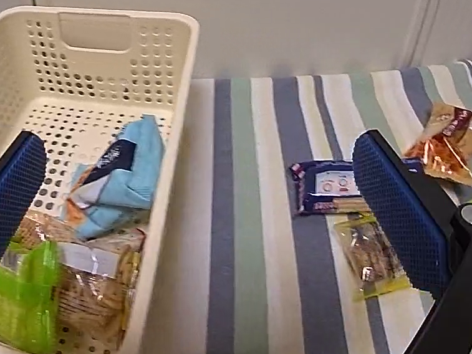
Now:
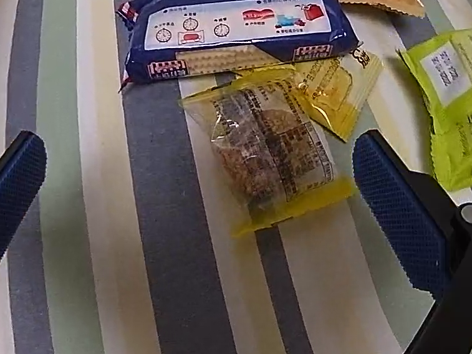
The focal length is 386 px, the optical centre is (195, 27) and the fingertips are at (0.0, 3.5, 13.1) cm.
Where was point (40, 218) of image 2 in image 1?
[235, 288]
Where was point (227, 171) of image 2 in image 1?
[355, 265]
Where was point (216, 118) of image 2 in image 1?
[354, 235]
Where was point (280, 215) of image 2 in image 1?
[379, 291]
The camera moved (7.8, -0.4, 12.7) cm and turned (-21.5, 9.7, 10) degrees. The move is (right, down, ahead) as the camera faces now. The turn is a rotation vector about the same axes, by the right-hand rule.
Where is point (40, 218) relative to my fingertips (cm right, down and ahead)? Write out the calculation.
In image 1: (235, 288)
Lens distortion: too large to triangulate
Depth by eye ≈ 14.9 cm
Right of the camera ≈ -7.1 cm
Down from the camera ≈ 8.6 cm
From the fingertips = (right, down, depth) - fingertips = (-7.1, 8.6, 14.9) - (0.0, 3.5, 13.1) = (-7.1, 5.1, 1.8) cm
If I closed now, would that point be between the fingertips? no
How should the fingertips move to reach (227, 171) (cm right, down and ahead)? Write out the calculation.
In image 1: (355, 265)
Lens distortion: too large to triangulate
Depth by eye ≈ 15.6 cm
Right of the camera ≈ 1.4 cm
Down from the camera ≈ 6.1 cm
From the fingertips = (right, down, depth) - fingertips = (1.4, 6.1, 15.6) - (0.0, 3.5, 13.1) = (1.4, 2.6, 2.5) cm
If I closed now, would that point be between the fingertips? no
